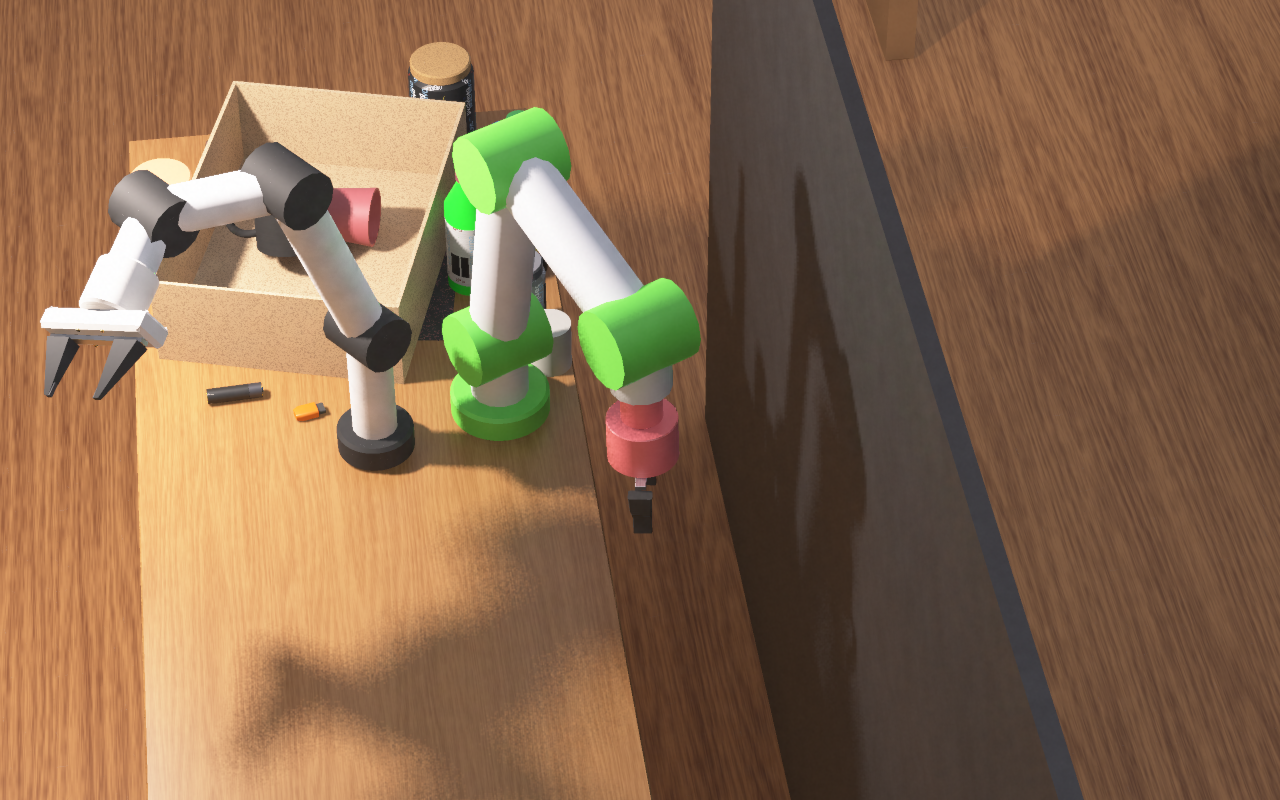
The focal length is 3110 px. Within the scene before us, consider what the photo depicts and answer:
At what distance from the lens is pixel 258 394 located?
367.6 cm

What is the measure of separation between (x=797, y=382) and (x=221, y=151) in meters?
0.819

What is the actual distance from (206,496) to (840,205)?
84.4cm

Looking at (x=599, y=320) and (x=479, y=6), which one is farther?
(x=479, y=6)

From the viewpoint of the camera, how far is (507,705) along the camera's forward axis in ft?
10.914

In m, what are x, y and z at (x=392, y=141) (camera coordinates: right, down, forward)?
(-0.316, -0.330, 3.969)

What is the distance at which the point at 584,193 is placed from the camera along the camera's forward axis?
4931mm

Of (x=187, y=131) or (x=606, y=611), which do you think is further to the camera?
(x=187, y=131)

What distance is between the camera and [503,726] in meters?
3.305

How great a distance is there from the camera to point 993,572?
8.694ft

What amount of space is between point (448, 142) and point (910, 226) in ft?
3.977

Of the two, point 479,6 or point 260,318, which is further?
point 479,6

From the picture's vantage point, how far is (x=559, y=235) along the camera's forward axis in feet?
10.790

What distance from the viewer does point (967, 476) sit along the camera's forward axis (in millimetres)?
2737

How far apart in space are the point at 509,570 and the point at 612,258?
0.411 m

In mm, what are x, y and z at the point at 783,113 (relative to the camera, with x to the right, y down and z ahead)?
(163, -326, 3538)

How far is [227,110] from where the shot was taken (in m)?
3.917
